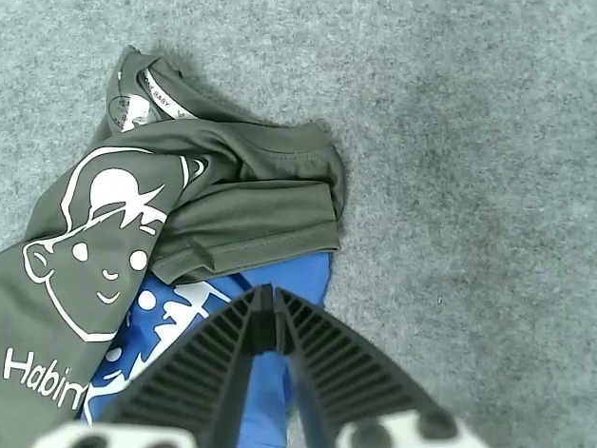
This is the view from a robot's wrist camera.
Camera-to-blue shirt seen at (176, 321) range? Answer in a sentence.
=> Looking through the camera, the blue shirt seen at (176, 321) is about 0.231 metres away.
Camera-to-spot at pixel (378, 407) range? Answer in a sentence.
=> Looking through the camera, the spot at pixel (378, 407) is about 0.078 metres away.
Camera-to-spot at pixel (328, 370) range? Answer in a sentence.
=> Looking through the camera, the spot at pixel (328, 370) is about 0.089 metres away.
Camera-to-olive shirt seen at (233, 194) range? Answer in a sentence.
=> Looking through the camera, the olive shirt seen at (233, 194) is about 0.262 metres away.
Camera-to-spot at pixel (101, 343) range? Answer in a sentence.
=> Looking through the camera, the spot at pixel (101, 343) is about 0.233 metres away.
